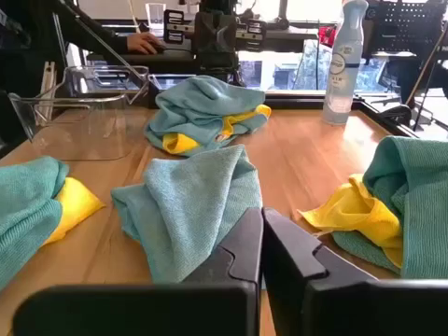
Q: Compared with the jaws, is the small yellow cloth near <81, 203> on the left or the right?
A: left
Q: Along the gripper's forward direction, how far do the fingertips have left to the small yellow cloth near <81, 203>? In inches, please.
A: 9.0 inches
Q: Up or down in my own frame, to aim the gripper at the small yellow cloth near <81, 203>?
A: down
